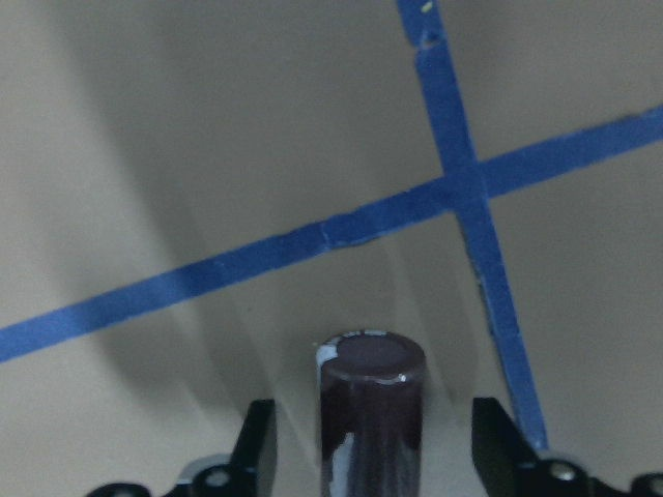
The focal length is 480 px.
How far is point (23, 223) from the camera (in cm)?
13.3
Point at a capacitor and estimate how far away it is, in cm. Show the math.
Location: (371, 370)
Opposite edges: (320, 413), (422, 413)
Size in the image = 422 − 320 = 102 px
Physical size ≈ 2.7 cm
Depth = focal length × physical size ÷ size in the image = 480 × 2.7 ÷ 102 = 12.7 cm
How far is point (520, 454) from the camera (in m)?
0.115
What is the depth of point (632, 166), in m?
0.137
